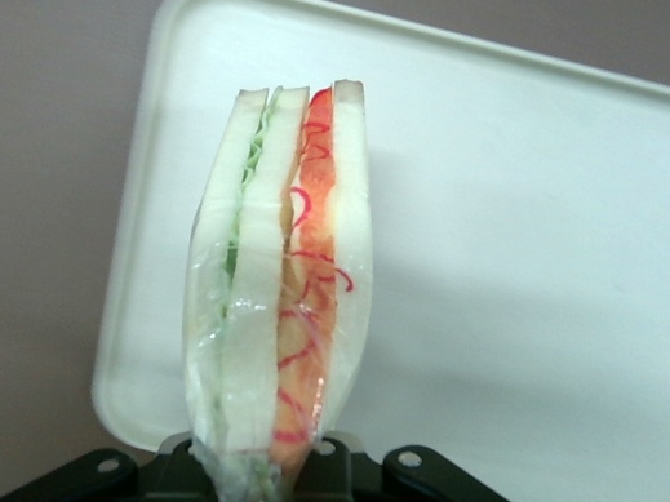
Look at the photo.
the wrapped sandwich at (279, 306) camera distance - 13.1 cm.
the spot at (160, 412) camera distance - 29.4 cm.
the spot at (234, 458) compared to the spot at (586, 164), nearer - The spot at (234, 458).
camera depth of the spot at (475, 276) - 28.6 cm.
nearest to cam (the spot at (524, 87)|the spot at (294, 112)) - The spot at (294, 112).
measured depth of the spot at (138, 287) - 28.1 cm.
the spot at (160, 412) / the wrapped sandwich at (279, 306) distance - 20.3 cm.
